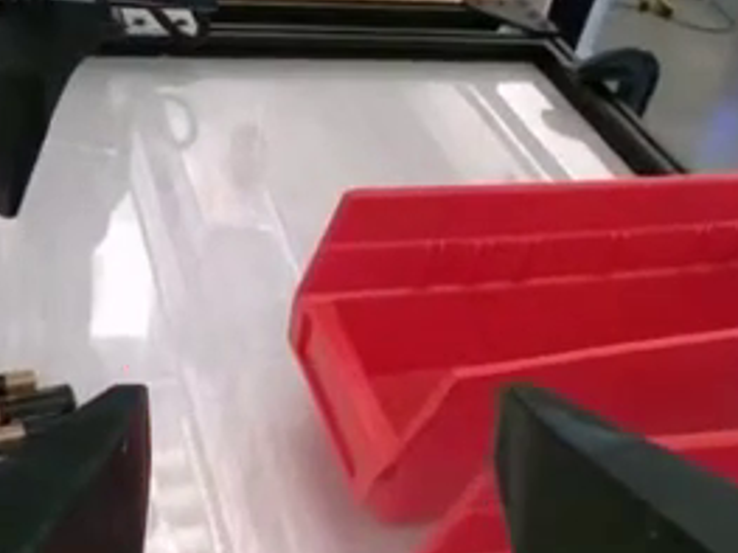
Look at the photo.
> Please report the distance between the lens and the surface at [91, 189]. Use cm. Roughly is fine.
about 51 centimeters
> The surface at [719, 458] vs the surface at [214, 298]: is the first one farther from the camera? Write 1 for yes and 0 for no.
0
> What is the direct line distance between the surface at [719, 458] and the surface at [7, 178]? Use cm. Roughly is fine.
about 26 centimeters
> What depth would a depth sensor at the camera report for the surface at [641, 495]? Use cm. Roughly is fine.
about 8 centimeters
> What distance separates the surface at [91, 189] from the surface at [548, 265]? Use cm. Roughly is fine.
about 26 centimeters
> Tell me the distance between the surface at [214, 298] and the surface at [641, 495]. Use cm. Roughly is fine.
about 39 centimeters
